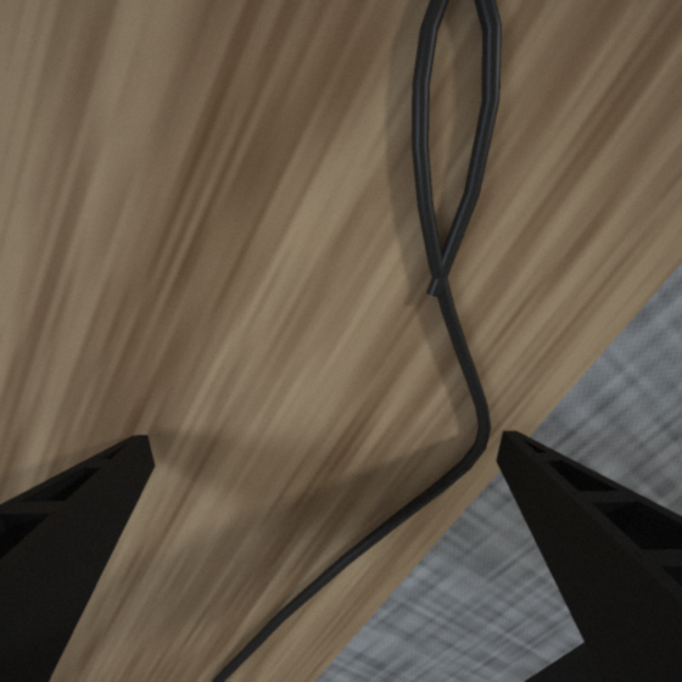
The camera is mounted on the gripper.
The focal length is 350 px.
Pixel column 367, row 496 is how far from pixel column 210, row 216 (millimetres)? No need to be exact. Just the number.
98
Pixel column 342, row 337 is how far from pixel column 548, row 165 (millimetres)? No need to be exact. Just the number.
66
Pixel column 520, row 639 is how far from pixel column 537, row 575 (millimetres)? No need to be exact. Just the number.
41
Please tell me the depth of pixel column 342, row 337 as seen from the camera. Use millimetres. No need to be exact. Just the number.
97
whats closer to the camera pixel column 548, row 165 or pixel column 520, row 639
pixel column 548, row 165
